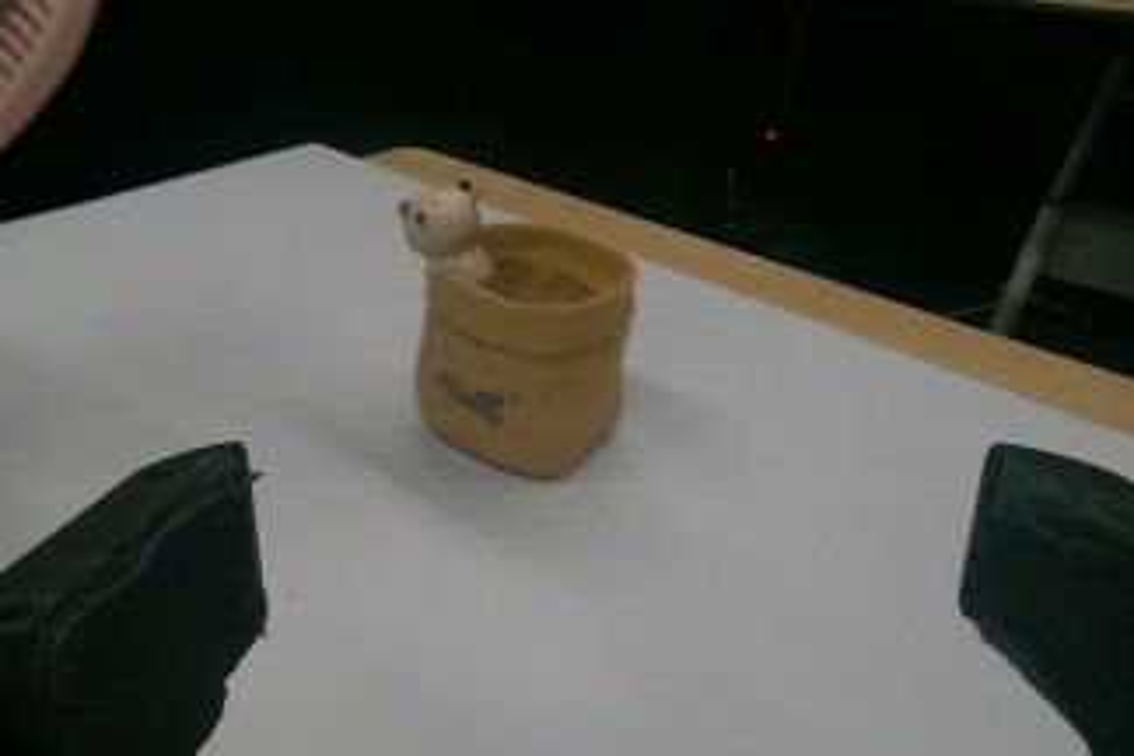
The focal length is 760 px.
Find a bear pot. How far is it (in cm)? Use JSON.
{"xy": [519, 344], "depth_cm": 26.3}
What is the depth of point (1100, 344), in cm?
173.5
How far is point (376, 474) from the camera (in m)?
0.300
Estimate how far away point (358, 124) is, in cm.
140.2
